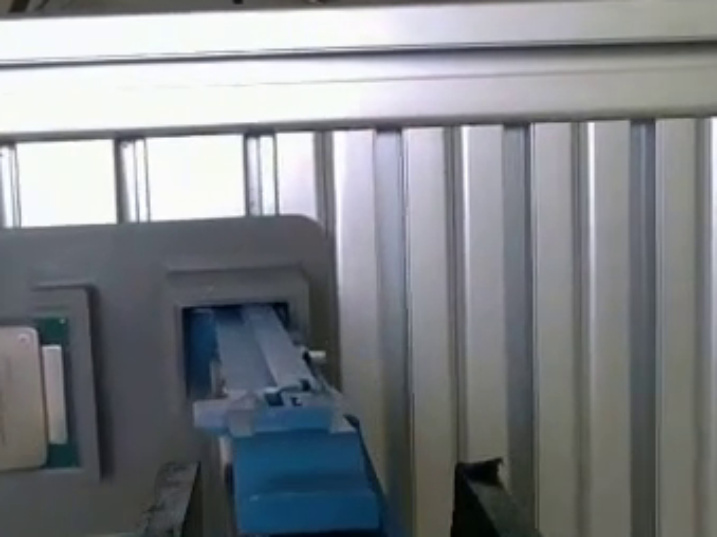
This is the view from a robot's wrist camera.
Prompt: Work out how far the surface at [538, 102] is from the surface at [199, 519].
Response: 0.179 metres

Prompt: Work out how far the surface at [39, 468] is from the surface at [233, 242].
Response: 0.088 metres

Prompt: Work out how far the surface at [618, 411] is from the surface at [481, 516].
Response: 0.152 metres

